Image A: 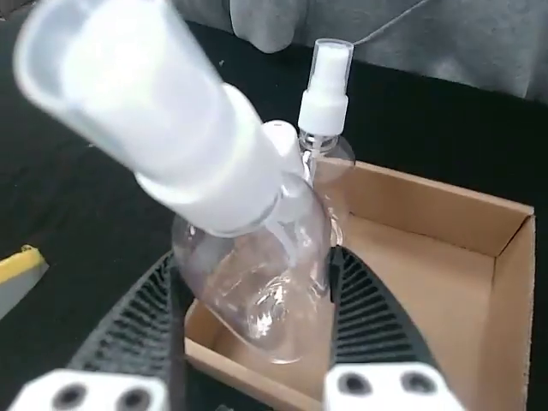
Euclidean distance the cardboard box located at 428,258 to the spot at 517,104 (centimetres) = 18.6
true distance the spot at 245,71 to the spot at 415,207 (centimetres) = 24.2
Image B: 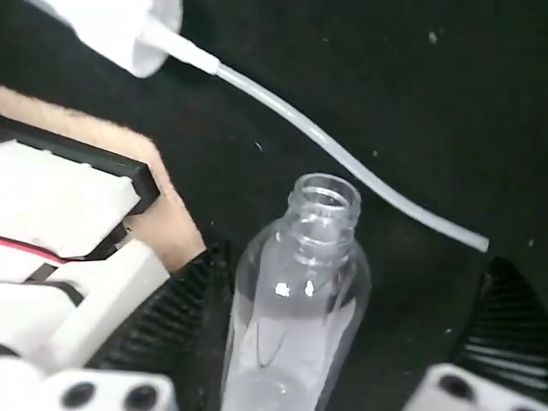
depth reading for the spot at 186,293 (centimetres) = 10.4
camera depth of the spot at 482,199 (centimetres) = 11.4
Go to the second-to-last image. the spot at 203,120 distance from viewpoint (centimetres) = 6.3
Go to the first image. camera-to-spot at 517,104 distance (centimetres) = 34.5
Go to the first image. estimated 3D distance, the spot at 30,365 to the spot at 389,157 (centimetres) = 30.0
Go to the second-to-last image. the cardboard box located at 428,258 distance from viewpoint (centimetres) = 26.6
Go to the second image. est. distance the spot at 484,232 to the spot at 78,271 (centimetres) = 13.5
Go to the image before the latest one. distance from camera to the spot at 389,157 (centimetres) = 32.4
